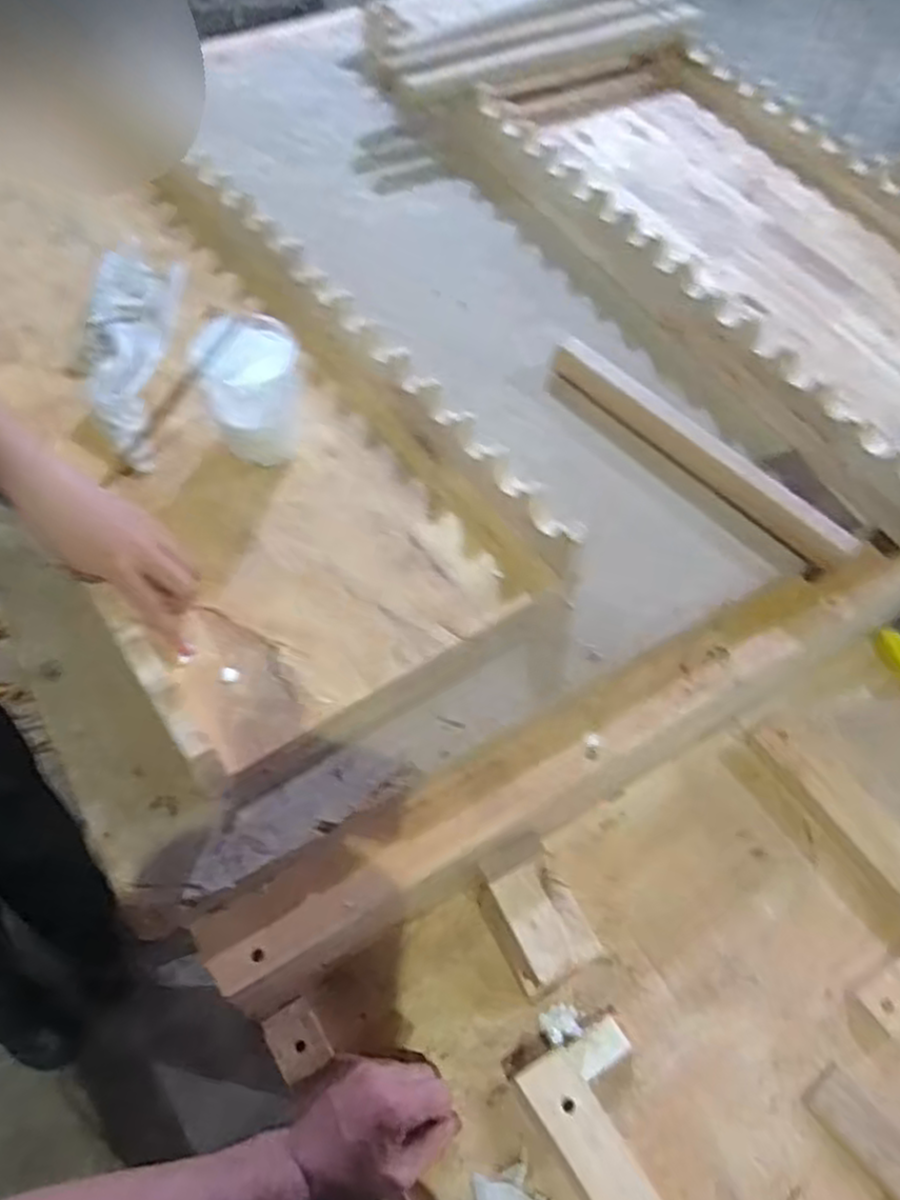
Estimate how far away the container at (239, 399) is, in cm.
66.4
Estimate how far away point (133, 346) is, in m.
0.74
